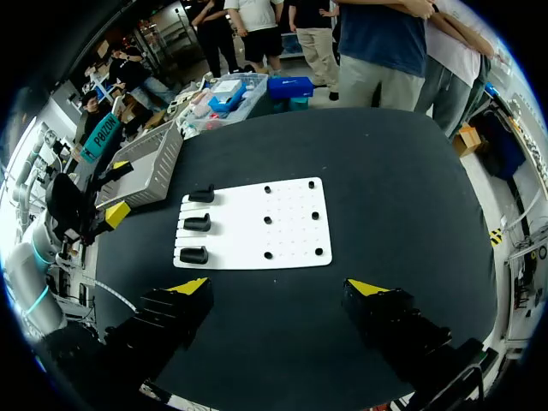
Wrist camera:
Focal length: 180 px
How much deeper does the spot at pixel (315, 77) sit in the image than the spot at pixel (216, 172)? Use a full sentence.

Behind the spot at pixel (216, 172), at a greater camera distance, sits the spot at pixel (315, 77), by 1138 mm.

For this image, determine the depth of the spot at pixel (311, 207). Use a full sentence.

The camera sees the spot at pixel (311, 207) at a depth of 308 mm.

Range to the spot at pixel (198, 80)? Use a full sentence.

In this image, the depth of the spot at pixel (198, 80) is roughly 2447 mm.

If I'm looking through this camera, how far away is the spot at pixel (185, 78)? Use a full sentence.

The distance from the camera to the spot at pixel (185, 78) is 2527 mm.

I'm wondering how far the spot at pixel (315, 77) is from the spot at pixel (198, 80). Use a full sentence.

As the crow flies, the spot at pixel (198, 80) to the spot at pixel (315, 77) is 2336 mm.

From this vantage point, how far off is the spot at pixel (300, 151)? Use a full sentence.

The range from the camera to the spot at pixel (300, 151) is 371 mm.

